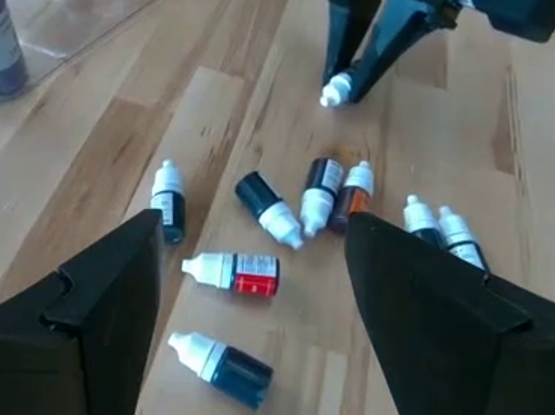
How do I reposition the tool tip sideways and up or down so it's aimed at the red label seen at (233, 271), in cm? Roughly is fine. Use a full sentence.
=> You point straight at the red label seen at (233, 271) after moving 0 cm left and 8 cm down.
How much space is there between your fingertips and the loose bottles seen at (260, 215), in cm? Roughly is fine. Use a full sentence.
=> The distance from the fingertips to the loose bottles seen at (260, 215) is 16 cm.
